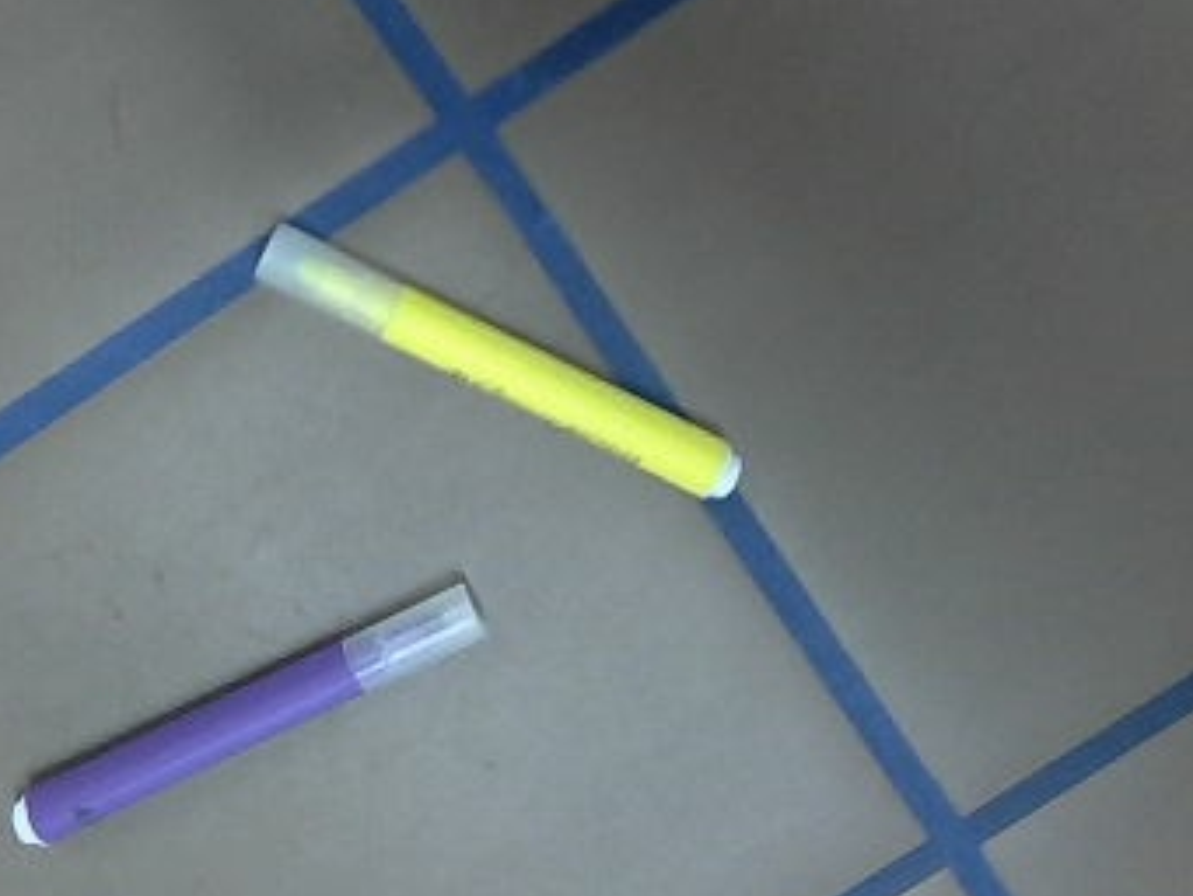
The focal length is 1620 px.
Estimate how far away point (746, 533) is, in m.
0.43
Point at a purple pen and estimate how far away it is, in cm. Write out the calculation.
Location: (327, 677)
Endpoints: (11, 825), (476, 606)
Span in the image = √((476 − 11)² + (825 − 606)²) = 514 px
Real span ≈ 13.4 cm
Depth = focal length × real span / span in the image = 1620 × 13.4 / 514 = 42.2 cm
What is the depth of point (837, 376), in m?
0.42
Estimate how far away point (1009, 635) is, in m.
0.44
